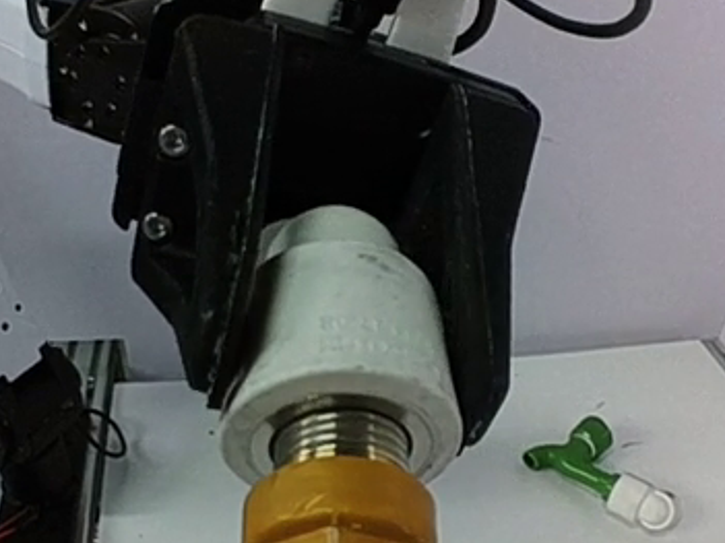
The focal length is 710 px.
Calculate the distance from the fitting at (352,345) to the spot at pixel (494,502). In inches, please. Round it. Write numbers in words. twenty-two inches
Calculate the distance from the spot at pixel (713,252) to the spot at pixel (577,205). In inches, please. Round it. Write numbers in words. eight inches
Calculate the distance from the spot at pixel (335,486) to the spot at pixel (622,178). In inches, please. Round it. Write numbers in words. twenty-seven inches
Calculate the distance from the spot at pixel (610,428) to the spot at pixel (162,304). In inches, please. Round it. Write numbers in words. twenty-five inches
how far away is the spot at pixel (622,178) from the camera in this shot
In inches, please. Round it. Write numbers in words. twenty-eight inches
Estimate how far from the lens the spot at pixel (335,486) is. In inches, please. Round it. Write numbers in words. three inches
